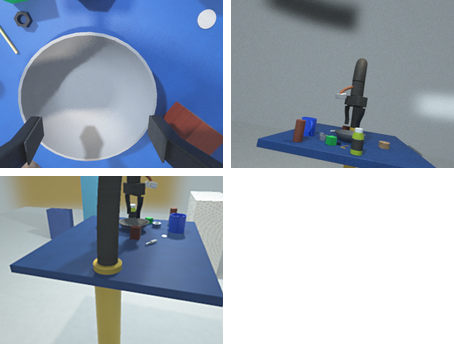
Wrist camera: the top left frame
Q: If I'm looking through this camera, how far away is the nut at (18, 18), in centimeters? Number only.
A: 16.1
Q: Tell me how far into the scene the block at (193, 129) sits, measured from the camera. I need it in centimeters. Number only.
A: 17.9
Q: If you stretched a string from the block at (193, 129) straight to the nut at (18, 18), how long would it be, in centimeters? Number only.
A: 23.1
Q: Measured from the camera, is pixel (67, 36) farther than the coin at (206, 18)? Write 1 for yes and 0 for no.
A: 0
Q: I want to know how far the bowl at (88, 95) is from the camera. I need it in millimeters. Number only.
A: 202
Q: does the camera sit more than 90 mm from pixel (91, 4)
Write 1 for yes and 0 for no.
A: 1
